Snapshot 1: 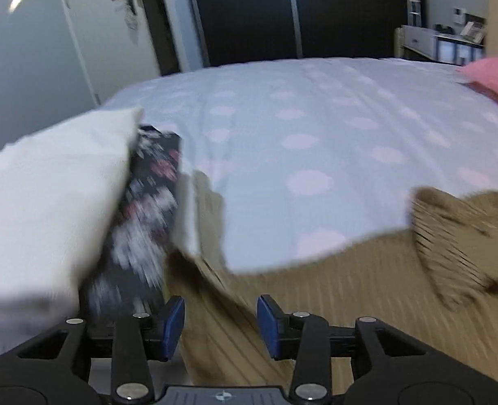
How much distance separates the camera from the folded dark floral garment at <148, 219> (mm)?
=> 236 mm.
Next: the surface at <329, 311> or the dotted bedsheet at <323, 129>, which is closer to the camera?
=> It looks like the surface at <329, 311> is nearer.
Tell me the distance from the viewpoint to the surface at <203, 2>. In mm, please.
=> That's 1519 mm.
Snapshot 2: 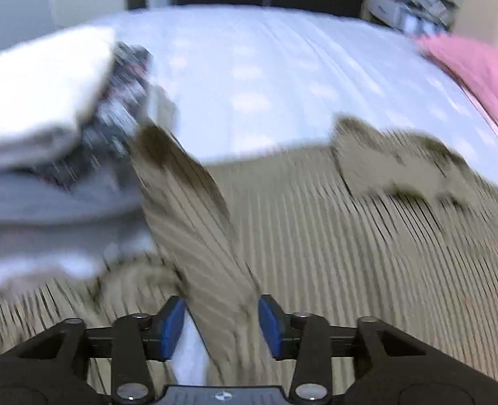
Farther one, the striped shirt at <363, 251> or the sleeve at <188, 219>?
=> It's the striped shirt.
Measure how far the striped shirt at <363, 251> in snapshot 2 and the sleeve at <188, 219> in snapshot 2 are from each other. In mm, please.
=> They're about 199 mm apart.
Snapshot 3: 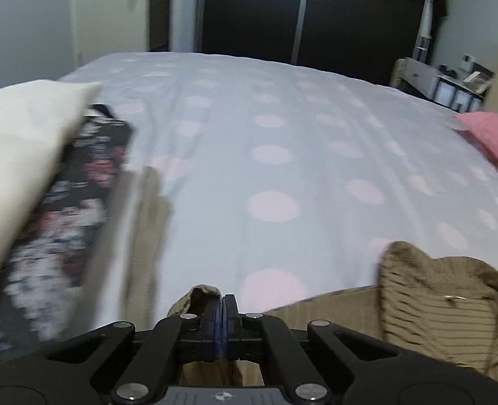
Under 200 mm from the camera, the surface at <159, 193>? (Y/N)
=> N
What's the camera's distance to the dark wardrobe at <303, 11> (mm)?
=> Roughly 1501 mm from the viewpoint.
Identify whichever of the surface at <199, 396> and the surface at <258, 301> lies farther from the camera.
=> The surface at <258, 301>, I'd say.
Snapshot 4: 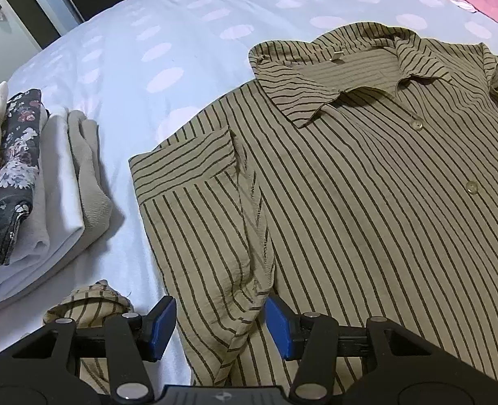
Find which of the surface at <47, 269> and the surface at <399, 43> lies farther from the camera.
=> The more distant is the surface at <399, 43>.
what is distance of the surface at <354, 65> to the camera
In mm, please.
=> It's 391 mm away.
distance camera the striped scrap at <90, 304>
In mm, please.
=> Looks like 192 mm.
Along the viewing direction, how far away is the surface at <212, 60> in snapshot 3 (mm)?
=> The surface at <212, 60> in snapshot 3 sits about 963 mm away.
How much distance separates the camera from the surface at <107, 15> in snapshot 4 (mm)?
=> About 856 mm from the camera.
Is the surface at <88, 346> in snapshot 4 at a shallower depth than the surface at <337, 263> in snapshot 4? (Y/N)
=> Y
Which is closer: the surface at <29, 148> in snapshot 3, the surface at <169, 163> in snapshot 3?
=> The surface at <29, 148> in snapshot 3, I think.
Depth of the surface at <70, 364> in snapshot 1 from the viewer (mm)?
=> Maybe 61 mm.
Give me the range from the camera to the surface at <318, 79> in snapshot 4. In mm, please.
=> Its depth is about 380 mm.
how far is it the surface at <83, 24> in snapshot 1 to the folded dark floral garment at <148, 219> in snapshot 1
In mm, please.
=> Just about 1799 mm.
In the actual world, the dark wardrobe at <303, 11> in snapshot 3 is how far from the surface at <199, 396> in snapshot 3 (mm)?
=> The distance is about 1865 mm.
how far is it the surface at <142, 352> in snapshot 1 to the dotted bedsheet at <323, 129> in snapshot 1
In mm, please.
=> Roughly 586 mm.
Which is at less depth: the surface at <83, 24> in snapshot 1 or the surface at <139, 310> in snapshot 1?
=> It's the surface at <139, 310> in snapshot 1.
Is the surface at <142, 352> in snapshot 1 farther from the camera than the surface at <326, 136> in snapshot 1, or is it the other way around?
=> the surface at <326, 136> in snapshot 1
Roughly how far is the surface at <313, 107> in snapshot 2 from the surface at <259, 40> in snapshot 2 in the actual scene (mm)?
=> roughly 379 mm
